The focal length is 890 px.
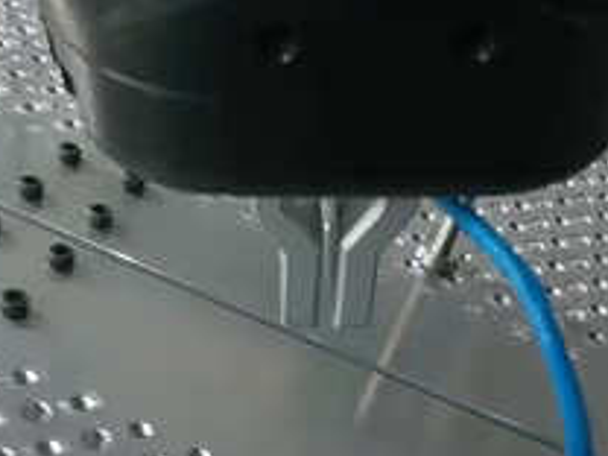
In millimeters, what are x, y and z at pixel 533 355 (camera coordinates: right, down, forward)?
(89, 49, 349)

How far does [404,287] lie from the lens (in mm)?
361

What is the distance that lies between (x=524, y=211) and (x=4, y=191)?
0.791ft

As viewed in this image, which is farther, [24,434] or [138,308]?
[138,308]

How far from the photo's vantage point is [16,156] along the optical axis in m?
0.36

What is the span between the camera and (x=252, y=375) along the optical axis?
29.8 centimetres

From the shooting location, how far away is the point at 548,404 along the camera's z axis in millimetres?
328

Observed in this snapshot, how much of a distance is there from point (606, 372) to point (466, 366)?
60 mm

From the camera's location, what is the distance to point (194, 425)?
0.27m

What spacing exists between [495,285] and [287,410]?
0.13 meters

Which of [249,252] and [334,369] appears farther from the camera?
[249,252]

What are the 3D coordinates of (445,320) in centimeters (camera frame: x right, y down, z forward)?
(5.5, 3.6, 35.1)

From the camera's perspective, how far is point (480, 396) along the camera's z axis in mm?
321

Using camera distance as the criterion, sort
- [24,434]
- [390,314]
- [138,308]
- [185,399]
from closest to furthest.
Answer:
1. [24,434]
2. [185,399]
3. [138,308]
4. [390,314]

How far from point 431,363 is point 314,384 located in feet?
0.16

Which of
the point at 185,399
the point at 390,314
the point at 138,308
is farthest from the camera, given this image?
the point at 390,314

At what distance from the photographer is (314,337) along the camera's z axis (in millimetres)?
323

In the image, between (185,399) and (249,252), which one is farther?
(249,252)

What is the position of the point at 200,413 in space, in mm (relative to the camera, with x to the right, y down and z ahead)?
(-33, 59, 278)

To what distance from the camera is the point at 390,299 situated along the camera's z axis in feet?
1.16

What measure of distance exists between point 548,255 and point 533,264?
0.01m

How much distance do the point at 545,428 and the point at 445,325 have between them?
0.177ft

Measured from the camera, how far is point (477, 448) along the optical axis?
0.986 feet
